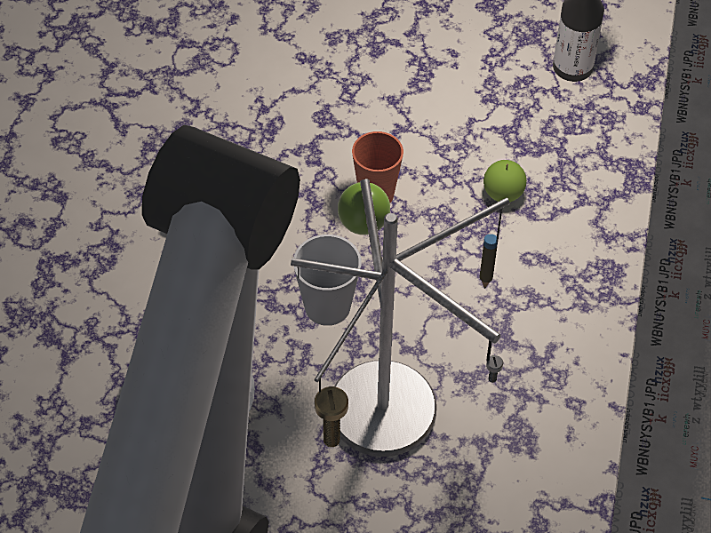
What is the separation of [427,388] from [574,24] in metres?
0.612

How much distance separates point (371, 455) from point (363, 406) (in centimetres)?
6.8

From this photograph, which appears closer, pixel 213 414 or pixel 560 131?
pixel 213 414

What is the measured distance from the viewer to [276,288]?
7.470 feet

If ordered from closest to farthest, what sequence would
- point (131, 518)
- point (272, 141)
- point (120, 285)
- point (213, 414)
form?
point (131, 518) < point (213, 414) < point (120, 285) < point (272, 141)

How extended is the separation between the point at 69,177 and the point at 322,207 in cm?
37.4

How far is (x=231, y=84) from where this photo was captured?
2490mm

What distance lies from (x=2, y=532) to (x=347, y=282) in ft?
1.822

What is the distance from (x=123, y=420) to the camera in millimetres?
1386

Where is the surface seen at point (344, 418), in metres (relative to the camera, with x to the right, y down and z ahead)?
(-0.015, 0.200, 2.143)

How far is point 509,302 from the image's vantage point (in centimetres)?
226.6

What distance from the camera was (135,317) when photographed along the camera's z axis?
2.247 metres

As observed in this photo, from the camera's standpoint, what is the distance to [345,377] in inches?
85.76

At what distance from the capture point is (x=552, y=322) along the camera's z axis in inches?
88.52

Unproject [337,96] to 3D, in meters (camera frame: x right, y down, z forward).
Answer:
(-0.028, -0.259, 2.478)

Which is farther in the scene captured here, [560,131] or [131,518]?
[560,131]

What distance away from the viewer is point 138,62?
2.514 m
